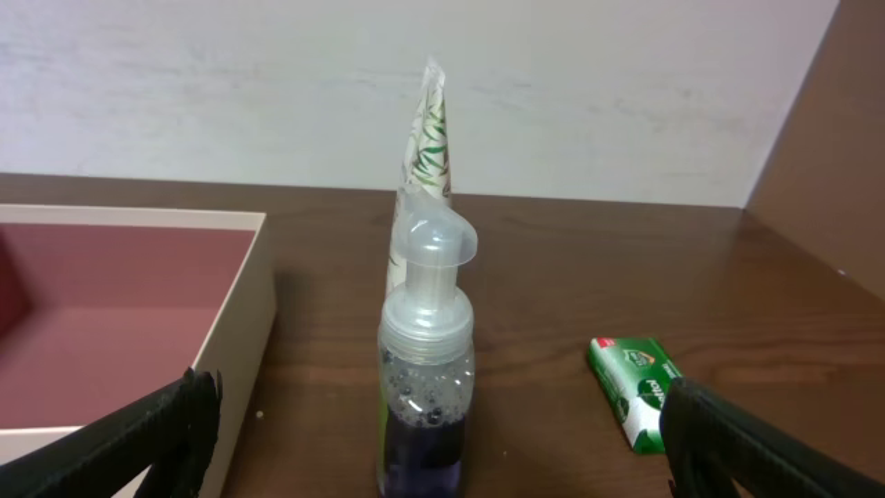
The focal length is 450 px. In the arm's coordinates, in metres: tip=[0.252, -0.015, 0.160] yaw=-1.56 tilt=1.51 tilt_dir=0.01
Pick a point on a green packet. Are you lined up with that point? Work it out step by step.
Green packet: pixel (632, 390)
Where the gripper would land if lowered straight down: below the picture
Gap right in the picture ≈ 0.137 m
Gap up in the picture ≈ 0.154 m
Picture right, in the arm's axes = (cos(yaw), sin(yaw)) = (cos(-1.56), sin(-1.56)) = (0.011, -1.000)
Picture up, in the arm's axes = (-sin(yaw), cos(yaw)) = (1.000, 0.011)
Move = gap right × picture right + gap up × picture up = 0.137 × (0.011, -1.000) + 0.154 × (1.000, 0.011) = (0.156, -0.135) m
Target = tip + move = (0.252, -0.015) + (0.156, -0.135) = (0.408, -0.150) m
Length of the move = √(0.156² + (-0.135)²) = 0.206 m
Lined up (within 0.02 m)? 0.206 ≥ 0.02, so no
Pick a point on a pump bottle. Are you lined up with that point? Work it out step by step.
Pump bottle: pixel (425, 381)
Where the gripper would land if lowered straight down: below the picture
Gap right in the picture ≈ -0.003 m
Gap up in the picture ≈ 0.072 m
Picture right, in the arm's axes = (cos(yaw), sin(yaw)) = (cos(-1.56), sin(-1.56)) = (0.011, -1.000)
Picture up, in the arm's axes = (-sin(yaw), cos(yaw)) = (1.000, 0.011)
Move = gap right × picture right + gap up × picture up = -0.003 × (0.011, -1.000) + 0.072 × (1.000, 0.011) = (0.072, 0.004) m
Target = tip + move = (0.252, -0.015) + (0.072, 0.004) = (0.324, -0.011) m
Length of the move = √(0.072² + 0.004²) = 0.072 m
Lined up (within 0.02 m)? 0.072 ≥ 0.02, so no
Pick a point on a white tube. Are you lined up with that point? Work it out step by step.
White tube: pixel (421, 145)
Where the gripper would land if lowered straight down: below the picture
Gap right in the picture ≈ -0.011 m
Gap up in the picture ≈ 0.185 m
Picture right, in the arm's axes = (cos(yaw), sin(yaw)) = (cos(-1.56), sin(-1.56)) = (0.011, -1.000)
Picture up, in the arm's axes = (-sin(yaw), cos(yaw)) = (1.000, 0.011)
Move = gap right × picture right + gap up × picture up = -0.011 × (0.011, -1.000) + 0.185 × (1.000, 0.011) = (0.185, 0.013) m
Target = tip + move = (0.252, -0.015) + (0.185, 0.013) = (0.437, -0.002) m
Length of the move = √(0.185² + 0.013²) = 0.185 m
Lined up (within 0.02 m)? 0.185 ≥ 0.02, so no
